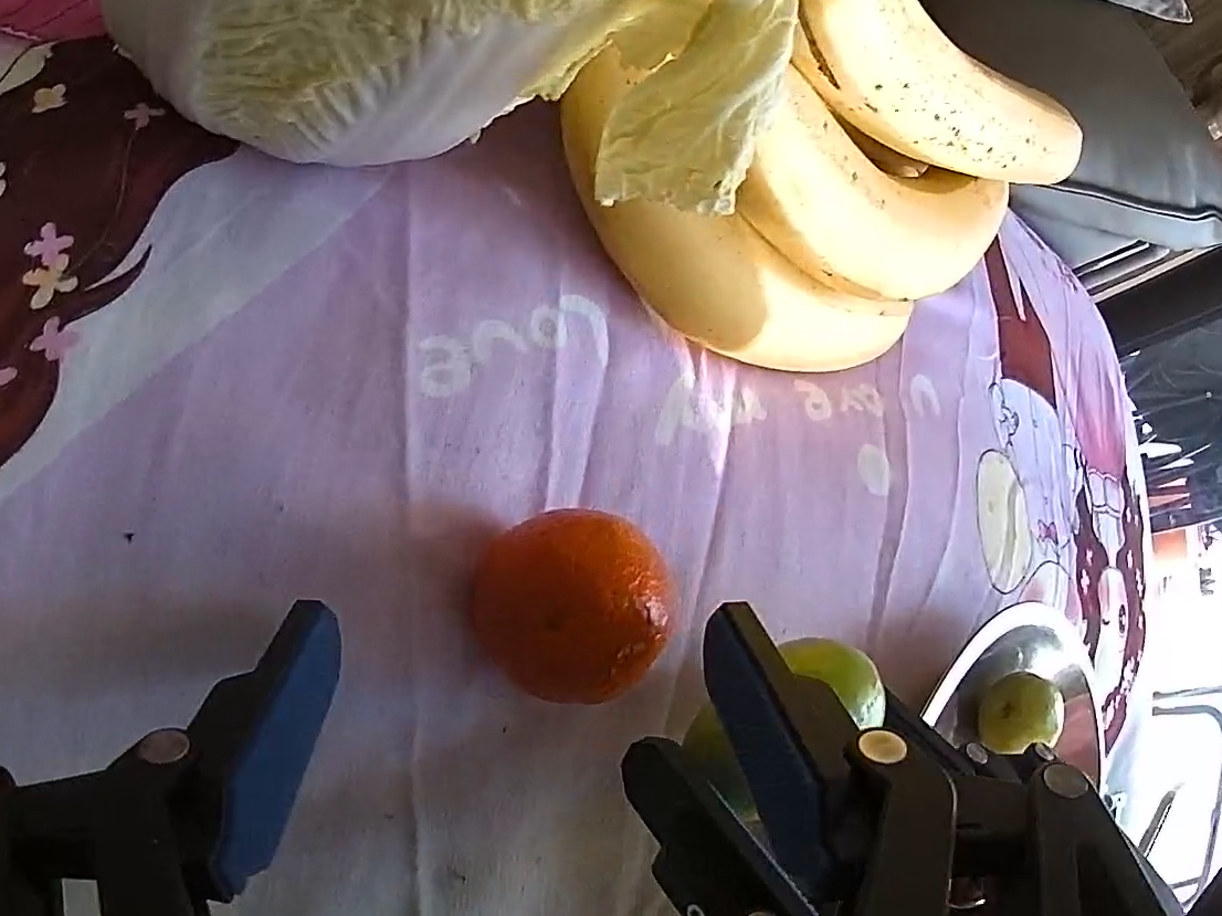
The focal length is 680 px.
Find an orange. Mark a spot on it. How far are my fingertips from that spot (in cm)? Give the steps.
Where the fingertips would meet: at (516, 616), depth ≈ 13.1 cm
Orange: at (572, 595), depth ≈ 12.1 cm
Ahead = object depth − fingertip depth = 12.1 − 13.1 = -1.0 cm
Right of the fingertips ≈ 1.0 cm
Down from the fingertips ≈ -0.6 cm
Distance = √(ahead² + right² + down²) = √((-1.0)² + 1.0² + (-0.6)²) = 1.5 cm
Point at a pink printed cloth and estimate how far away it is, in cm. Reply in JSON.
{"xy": [20, 385], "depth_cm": 11.2}
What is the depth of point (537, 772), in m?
0.14
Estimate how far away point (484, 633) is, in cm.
13.0
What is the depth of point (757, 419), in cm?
19.3
